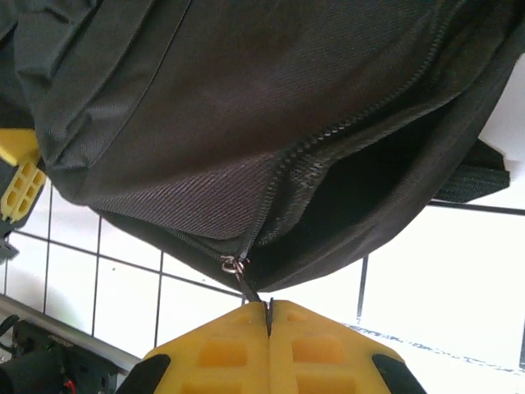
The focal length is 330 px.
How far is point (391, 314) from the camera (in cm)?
23.3
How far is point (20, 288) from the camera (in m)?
0.46
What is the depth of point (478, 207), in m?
0.21
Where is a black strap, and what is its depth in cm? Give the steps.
Location: (481, 176)
Endpoints: (463, 202), (500, 153)
Apparent size = √((500 − 463)² + (202 − 153)²) = 61 px
True size ≈ 3.6 cm
Distance from the camera = focal length × true size / apparent size = 330 × 3.6 / 61 = 19.5 cm
